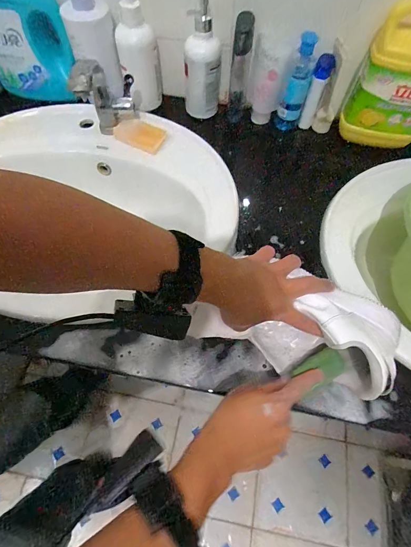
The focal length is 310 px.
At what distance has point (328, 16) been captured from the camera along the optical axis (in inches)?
18.66

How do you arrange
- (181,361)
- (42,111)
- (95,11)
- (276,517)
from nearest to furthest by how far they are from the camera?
(181,361) → (95,11) → (42,111) → (276,517)

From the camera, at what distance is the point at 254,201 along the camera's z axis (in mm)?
751

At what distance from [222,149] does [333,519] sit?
115.8cm

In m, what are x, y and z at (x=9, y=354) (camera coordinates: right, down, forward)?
(-0.269, 0.111, 0.421)

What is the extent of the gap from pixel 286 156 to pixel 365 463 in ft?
3.372

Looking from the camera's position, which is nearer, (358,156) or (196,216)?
(196,216)

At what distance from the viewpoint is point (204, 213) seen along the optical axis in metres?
0.551

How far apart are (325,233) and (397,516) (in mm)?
954

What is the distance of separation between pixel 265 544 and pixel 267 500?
11.2cm

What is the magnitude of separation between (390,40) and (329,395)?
522mm

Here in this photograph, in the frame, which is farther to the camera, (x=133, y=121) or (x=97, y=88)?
(x=133, y=121)

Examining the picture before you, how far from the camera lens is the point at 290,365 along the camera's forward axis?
42.3 cm

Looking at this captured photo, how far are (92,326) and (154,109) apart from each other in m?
0.479

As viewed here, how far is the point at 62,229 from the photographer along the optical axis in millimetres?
212

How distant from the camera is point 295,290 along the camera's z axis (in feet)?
1.188

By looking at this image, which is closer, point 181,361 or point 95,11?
point 181,361

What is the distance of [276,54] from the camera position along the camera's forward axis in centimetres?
52.4

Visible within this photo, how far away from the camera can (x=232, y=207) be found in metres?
0.534

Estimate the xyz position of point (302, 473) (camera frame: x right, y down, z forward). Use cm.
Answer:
(33.3, 68.7, 104.9)

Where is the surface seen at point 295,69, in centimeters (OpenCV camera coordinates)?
(15.6, -35.2, 52.7)

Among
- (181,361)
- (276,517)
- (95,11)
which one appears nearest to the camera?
(181,361)

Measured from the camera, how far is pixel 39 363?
42.9cm
